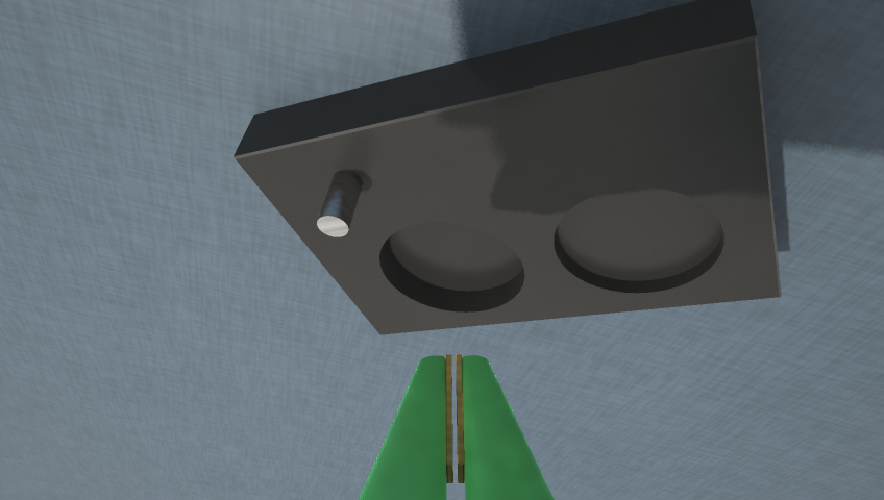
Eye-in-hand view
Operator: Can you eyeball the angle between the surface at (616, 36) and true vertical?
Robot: 0°.
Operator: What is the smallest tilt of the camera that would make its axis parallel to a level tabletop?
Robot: 38°.
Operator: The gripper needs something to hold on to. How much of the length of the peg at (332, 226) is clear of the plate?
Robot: 1.4 cm.
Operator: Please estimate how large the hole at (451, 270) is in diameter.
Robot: 3.7 cm.
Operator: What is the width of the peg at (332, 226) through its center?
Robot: 0.7 cm.
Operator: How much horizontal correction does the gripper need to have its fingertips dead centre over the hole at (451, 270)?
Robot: 2.7 cm.
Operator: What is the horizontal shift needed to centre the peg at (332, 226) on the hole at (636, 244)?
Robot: 6.7 cm.
